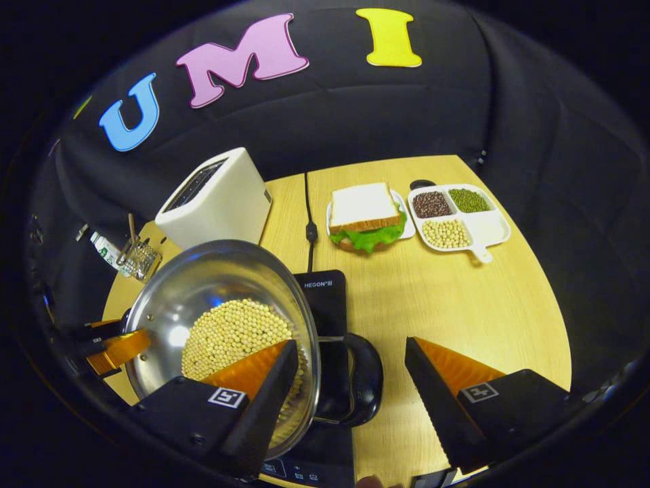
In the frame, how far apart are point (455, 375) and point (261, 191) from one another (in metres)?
0.45

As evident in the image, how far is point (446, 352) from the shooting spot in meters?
0.10

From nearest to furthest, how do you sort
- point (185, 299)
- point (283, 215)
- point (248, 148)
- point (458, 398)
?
point (458, 398) < point (185, 299) < point (283, 215) < point (248, 148)

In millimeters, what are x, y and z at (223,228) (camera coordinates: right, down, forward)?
(-151, -27, 302)

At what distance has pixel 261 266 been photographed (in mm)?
200

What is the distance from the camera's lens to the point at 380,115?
521 mm

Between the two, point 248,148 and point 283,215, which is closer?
point 283,215

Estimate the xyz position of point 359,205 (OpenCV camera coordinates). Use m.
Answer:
(0.052, -0.067, 0.323)

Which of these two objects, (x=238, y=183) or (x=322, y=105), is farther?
(x=322, y=105)

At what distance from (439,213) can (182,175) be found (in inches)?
32.30

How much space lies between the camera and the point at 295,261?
0.35 meters

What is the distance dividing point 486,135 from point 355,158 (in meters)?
0.51

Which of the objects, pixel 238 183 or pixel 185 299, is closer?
pixel 185 299

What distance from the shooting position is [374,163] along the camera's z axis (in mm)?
505

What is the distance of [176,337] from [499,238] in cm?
48.3

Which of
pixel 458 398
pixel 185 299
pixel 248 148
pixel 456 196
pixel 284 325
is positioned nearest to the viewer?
pixel 458 398

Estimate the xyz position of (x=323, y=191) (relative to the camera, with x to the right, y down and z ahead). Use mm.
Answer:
(-5, -129, 465)

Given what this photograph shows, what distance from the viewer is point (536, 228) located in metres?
0.49

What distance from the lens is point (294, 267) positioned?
338 millimetres

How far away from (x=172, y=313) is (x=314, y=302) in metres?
0.20

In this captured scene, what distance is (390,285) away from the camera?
267 millimetres

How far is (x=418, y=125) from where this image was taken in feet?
1.77

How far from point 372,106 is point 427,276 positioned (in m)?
0.55
